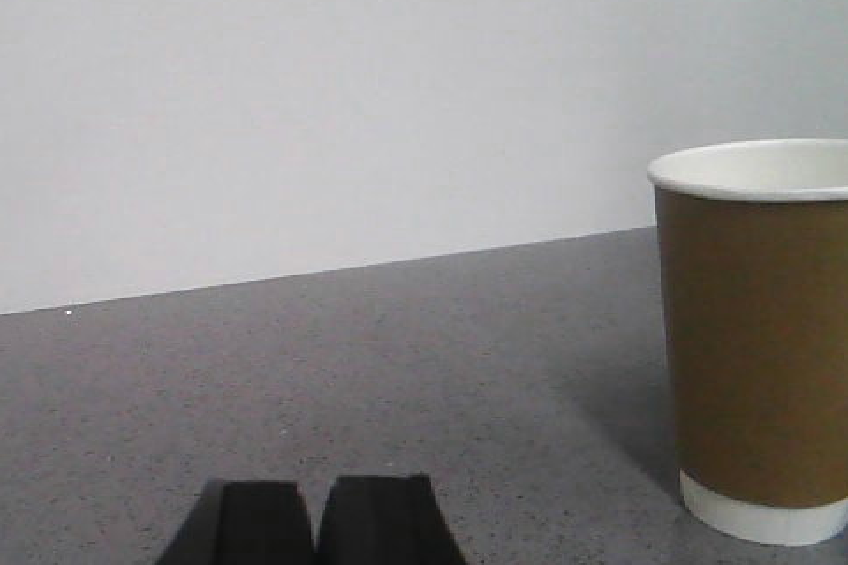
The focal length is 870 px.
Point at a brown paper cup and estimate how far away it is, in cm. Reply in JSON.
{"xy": [778, 230], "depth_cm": 26.8}
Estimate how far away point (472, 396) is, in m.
0.456
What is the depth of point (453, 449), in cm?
40.6
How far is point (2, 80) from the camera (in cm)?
63.0
